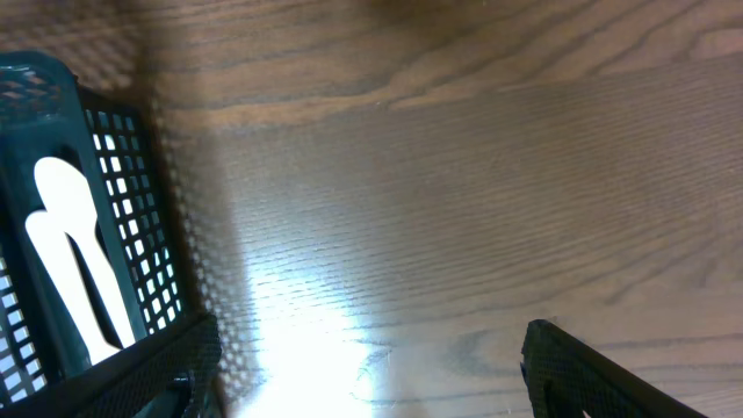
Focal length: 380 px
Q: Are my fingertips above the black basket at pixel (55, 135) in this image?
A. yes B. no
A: B
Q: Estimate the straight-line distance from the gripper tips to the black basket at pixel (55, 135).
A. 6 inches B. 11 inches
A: B
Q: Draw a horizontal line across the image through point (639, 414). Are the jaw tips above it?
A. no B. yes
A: B
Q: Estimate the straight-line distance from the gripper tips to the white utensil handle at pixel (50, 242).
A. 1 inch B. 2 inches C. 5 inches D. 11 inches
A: D
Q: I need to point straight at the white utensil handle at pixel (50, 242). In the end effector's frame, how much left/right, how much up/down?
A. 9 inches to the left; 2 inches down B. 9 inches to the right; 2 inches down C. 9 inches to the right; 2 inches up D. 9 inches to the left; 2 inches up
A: A
